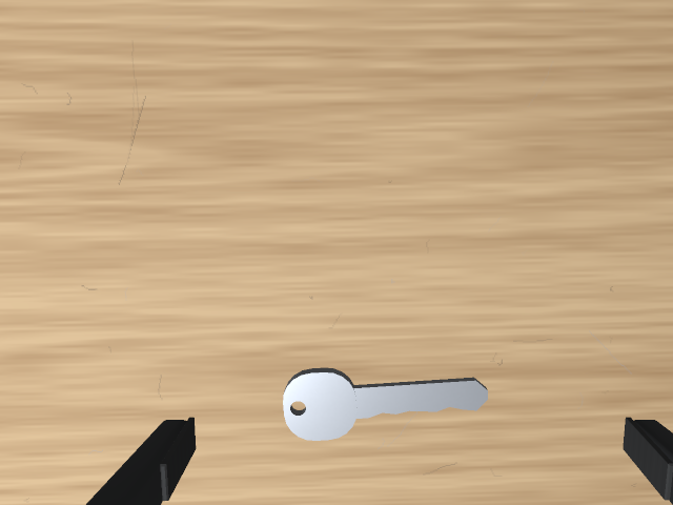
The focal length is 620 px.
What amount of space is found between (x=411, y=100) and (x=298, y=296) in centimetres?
5.5

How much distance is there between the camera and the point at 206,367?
0.161 metres

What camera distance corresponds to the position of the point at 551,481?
0.543 ft

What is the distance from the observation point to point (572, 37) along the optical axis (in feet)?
0.466

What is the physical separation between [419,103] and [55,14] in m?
0.085

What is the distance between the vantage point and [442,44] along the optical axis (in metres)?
0.143

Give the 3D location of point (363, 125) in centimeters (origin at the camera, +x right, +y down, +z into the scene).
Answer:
(0.6, -3.0, 14.7)

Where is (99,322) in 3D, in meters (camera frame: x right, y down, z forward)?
(-0.059, 0.017, 0.159)

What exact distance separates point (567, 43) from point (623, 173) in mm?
34

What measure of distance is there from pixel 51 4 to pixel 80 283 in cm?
6.5

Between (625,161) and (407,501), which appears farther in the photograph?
(407,501)

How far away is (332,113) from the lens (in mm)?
147

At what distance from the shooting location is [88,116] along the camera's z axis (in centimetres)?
14.9

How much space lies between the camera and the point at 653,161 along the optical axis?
0.147m

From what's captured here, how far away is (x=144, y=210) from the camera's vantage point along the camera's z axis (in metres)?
0.153

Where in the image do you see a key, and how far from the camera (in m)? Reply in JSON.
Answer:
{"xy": [365, 401], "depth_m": 0.159}
